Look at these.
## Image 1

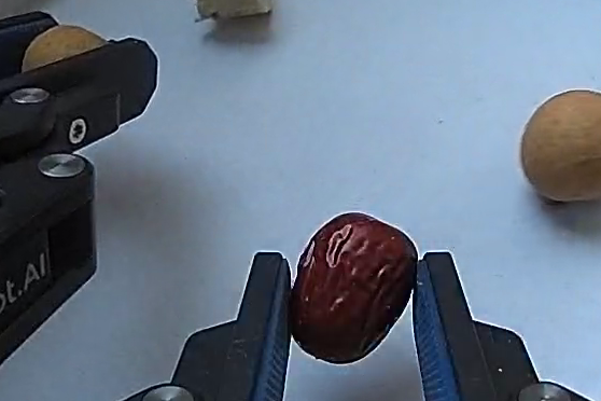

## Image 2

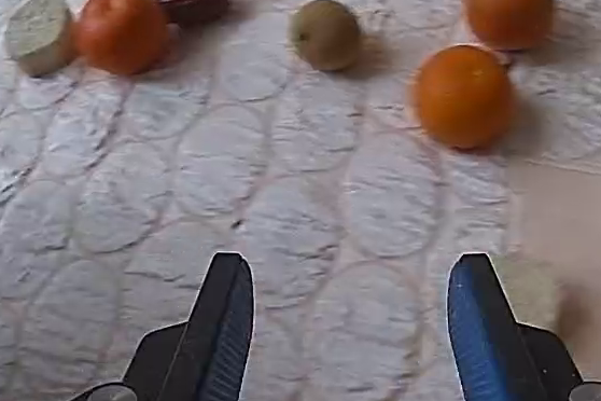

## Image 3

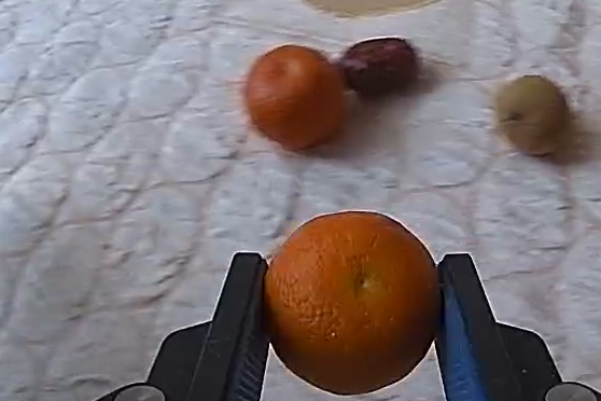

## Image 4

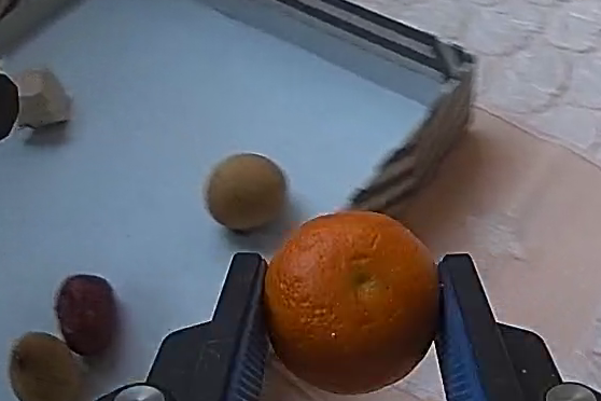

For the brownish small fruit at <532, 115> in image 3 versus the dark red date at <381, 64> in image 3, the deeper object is the dark red date.
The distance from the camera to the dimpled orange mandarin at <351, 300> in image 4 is 10.2 centimetres.
